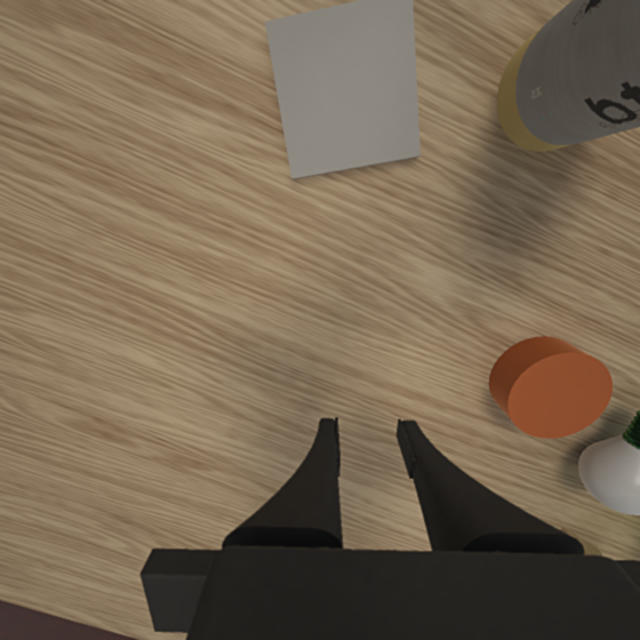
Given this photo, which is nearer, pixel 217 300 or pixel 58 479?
pixel 217 300

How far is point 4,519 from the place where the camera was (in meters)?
0.232

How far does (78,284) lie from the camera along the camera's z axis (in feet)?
0.558

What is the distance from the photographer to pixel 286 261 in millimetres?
162

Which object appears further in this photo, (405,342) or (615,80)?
(405,342)

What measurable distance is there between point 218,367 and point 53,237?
0.107 meters

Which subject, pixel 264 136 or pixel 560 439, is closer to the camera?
pixel 264 136

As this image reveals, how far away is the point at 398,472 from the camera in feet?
0.673

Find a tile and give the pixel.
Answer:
[346, 86]

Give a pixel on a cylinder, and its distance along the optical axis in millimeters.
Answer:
[550,386], 158 millimeters

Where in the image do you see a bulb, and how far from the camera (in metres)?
[615,470], 0.166 metres

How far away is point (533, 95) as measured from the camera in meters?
0.114

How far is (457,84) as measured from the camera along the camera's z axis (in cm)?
13.5

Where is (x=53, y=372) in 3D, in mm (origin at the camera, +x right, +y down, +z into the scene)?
(-160, 31, 189)

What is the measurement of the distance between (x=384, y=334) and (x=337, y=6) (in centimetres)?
14.3

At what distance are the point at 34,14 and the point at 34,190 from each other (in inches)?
2.80

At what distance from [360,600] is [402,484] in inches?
6.92

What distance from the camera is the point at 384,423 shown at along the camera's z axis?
0.633 ft

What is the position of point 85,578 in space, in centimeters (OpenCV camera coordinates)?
(-18.7, 20.6, 25.2)

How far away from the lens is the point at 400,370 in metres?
0.181
